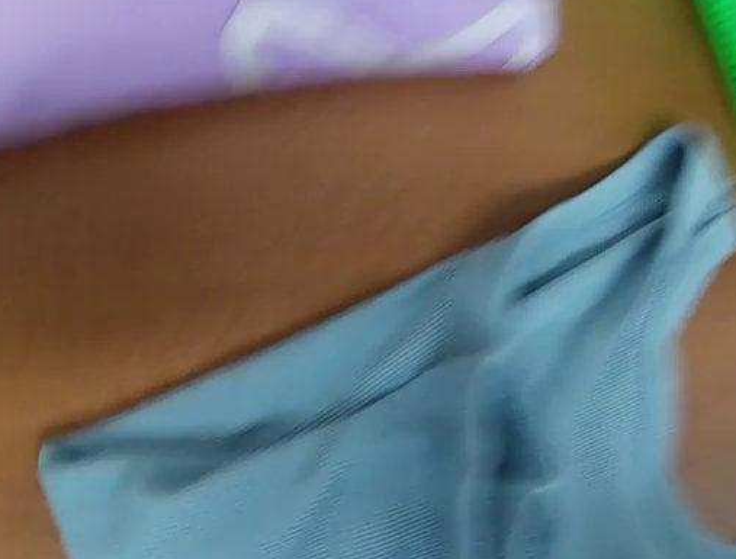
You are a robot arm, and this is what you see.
I'm trying to tell which is farther from the camera, the surface at x=471, y=234 or the surface at x=108, y=375.
Answer:
surface at x=471, y=234
I'm trying to tell which is farther from the camera, the surface at x=259, y=382 or the surface at x=604, y=112.
Answer:
surface at x=604, y=112
I'm trying to tell which is farther from the camera, the surface at x=656, y=431 or the surface at x=246, y=112.
Answer:
surface at x=656, y=431
depth from camera for the surface at x=353, y=320
Give it in centimetres. Roughly is fine. Number only.
Answer:
20
Find the distance between the surface at x=471, y=234 and the surface at x=259, y=382. Give it in centimetres. Roughly is fine. Number only.
Answer:
9
